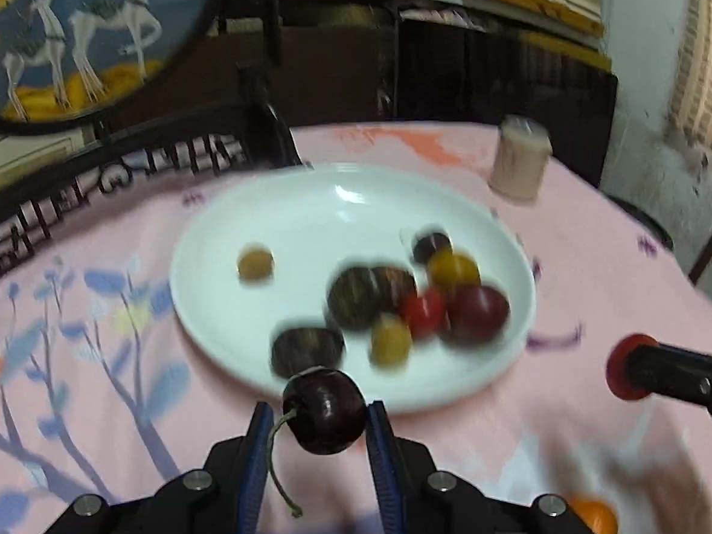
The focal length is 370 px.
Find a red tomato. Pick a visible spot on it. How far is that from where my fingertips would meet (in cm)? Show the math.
Where the fingertips would meet: pixel (316, 413), depth ≈ 13.1 cm
Red tomato: pixel (423, 313), depth ≈ 21.1 cm
Forward = object depth − fingertip depth = 21.1 − 13.1 = 8.0 cm
Right of the fingertips ≈ 6.2 cm
Down from the fingertips ≈ -3.7 cm
Distance = √(forward² + right² + down²) = √(8.0² + 6.2² + (-3.7)²) = 10.8 cm
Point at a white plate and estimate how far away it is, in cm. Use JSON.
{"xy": [322, 217], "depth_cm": 32.6}
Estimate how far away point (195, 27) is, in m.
0.269
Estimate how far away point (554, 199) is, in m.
0.389
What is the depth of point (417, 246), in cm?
27.2
